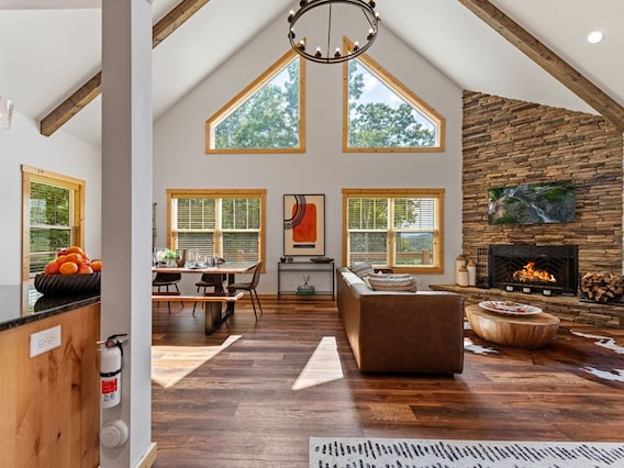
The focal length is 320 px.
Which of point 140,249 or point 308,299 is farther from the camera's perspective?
point 308,299

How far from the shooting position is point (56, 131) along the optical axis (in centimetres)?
473

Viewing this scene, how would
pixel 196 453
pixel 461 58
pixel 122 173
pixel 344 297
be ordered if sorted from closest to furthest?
pixel 122 173, pixel 196 453, pixel 344 297, pixel 461 58

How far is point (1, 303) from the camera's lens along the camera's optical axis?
4.09ft

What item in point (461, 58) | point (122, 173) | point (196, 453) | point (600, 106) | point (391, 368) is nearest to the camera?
point (122, 173)

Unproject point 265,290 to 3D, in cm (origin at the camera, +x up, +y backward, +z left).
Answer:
(-112, -637, 94)

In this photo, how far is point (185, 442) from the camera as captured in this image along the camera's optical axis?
190cm

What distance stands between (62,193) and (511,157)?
25.0 ft

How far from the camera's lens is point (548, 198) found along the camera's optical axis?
540 cm

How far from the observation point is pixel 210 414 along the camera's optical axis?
2.17 m

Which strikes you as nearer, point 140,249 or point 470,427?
point 140,249

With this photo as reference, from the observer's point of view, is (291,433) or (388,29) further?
(388,29)

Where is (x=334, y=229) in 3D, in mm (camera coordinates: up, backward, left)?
(98, -6395, -433)

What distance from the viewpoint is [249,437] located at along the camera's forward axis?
1949 mm

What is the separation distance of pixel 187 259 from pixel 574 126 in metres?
6.39

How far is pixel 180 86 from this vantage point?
19.4 feet

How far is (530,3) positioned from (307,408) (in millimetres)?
5263

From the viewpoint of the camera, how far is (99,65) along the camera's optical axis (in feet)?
13.9

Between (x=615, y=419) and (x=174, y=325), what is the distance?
172 inches

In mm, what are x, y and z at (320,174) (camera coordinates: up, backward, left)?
(1183, -6391, -151)

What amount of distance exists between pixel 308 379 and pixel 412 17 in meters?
5.90

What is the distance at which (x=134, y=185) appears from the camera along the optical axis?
1.47 m

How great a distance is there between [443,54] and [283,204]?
390 centimetres
